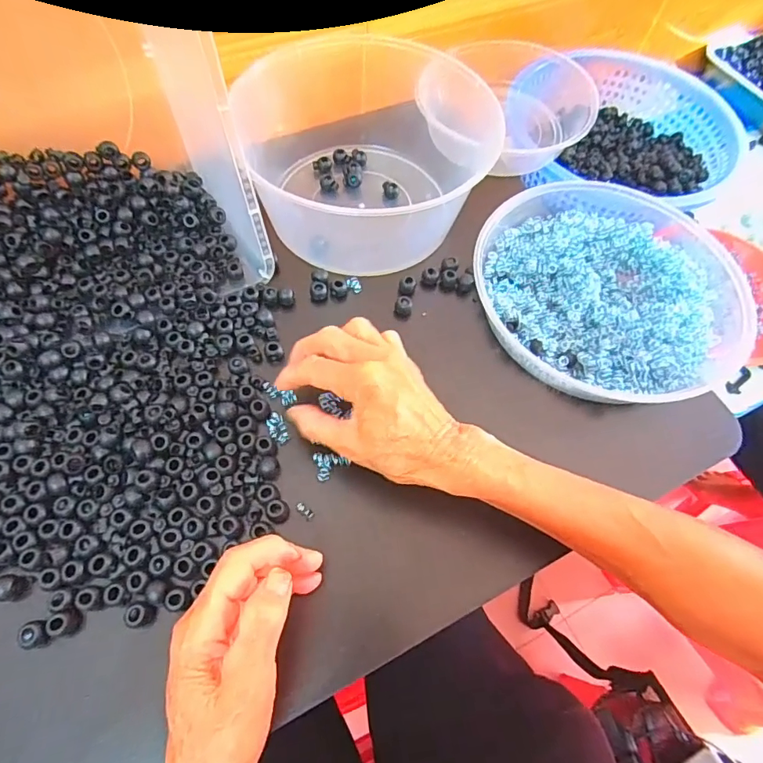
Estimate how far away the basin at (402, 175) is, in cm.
42.7
